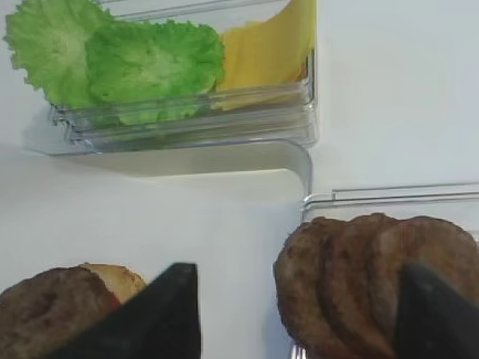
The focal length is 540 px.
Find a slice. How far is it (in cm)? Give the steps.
Pixel: (344, 299)
Opposite edges: (356, 352), (358, 216)
Apparent size = √((358 − 356)² + (352 − 216)²) = 136 px
True size ≈ 7.6 cm
Depth = focal length × true size ÷ apparent size = 540 × 7.6 ÷ 136 = 30.2 cm
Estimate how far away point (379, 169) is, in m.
0.398
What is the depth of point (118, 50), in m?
0.439
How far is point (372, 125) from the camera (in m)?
0.421
